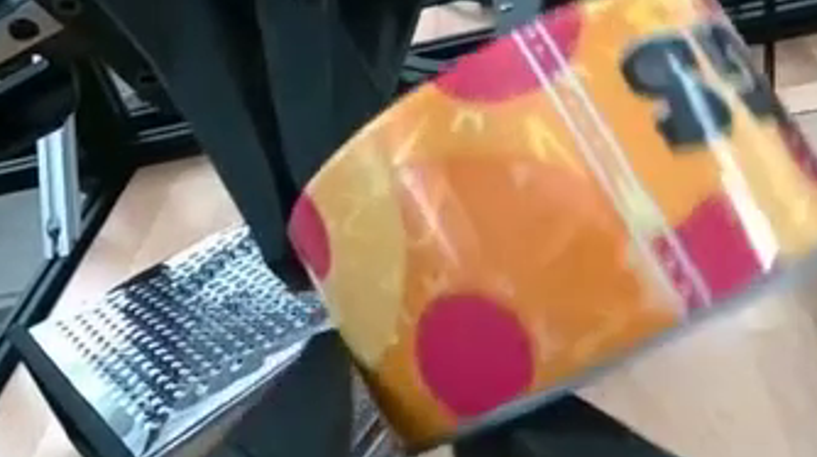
**Question:** What depth does the camera see the small can at?
**Answer:** I'd estimate 7.4 cm.

**Question:** is the small can thinner than 1.9 cm across
**Answer:** no

**Question:** Estimate the actual length of the small can.
**Answer:** I'd put the small can at 5.2 cm.

